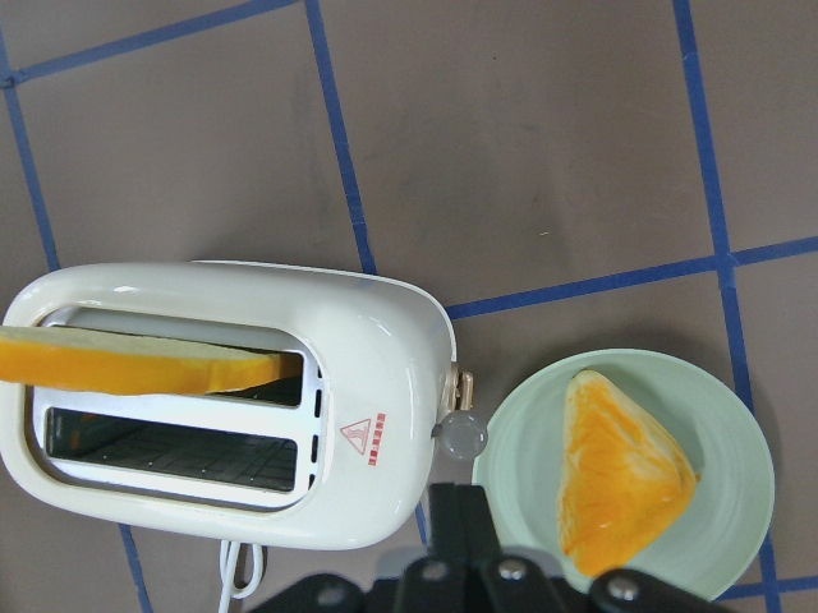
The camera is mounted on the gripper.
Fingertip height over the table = 27.1 centimeters
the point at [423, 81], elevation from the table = 0.0 centimeters
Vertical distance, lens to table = 42.1 centimeters
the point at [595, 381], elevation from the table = 2.6 centimeters
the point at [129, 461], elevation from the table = 15.3 centimeters
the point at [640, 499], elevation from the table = 5.2 centimeters
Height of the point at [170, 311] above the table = 16.2 centimeters
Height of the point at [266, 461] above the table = 13.9 centimeters
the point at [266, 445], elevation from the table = 12.7 centimeters
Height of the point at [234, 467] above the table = 14.4 centimeters
